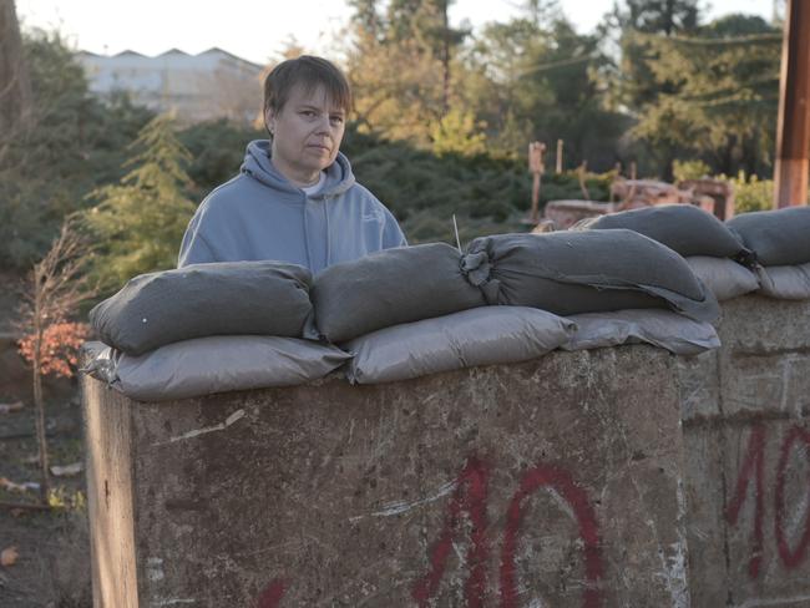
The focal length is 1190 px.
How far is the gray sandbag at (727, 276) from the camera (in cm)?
395.1
